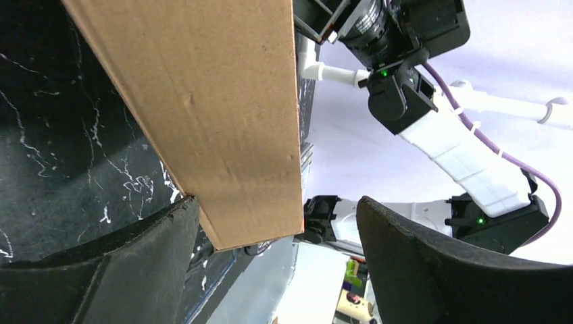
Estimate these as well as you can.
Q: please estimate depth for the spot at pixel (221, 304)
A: Approximately 19.7 inches.
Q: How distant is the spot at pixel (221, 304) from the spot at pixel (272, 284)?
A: Approximately 13.5 inches.
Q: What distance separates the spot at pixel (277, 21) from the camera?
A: Approximately 3.6 inches.
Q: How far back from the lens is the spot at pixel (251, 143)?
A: Approximately 4.9 inches.
